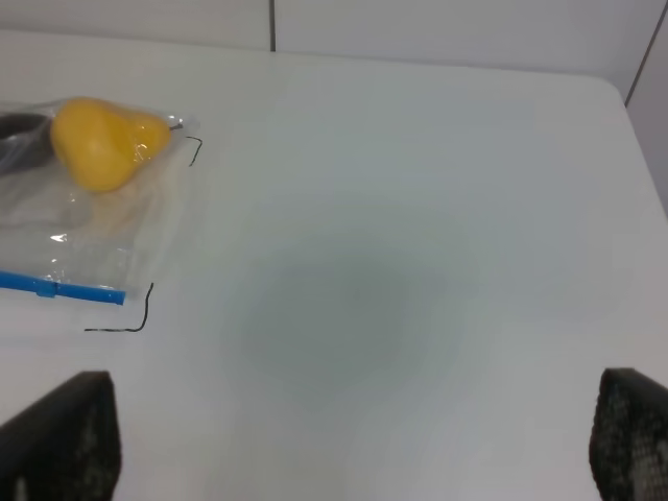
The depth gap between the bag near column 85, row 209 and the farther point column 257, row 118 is 83 millimetres.
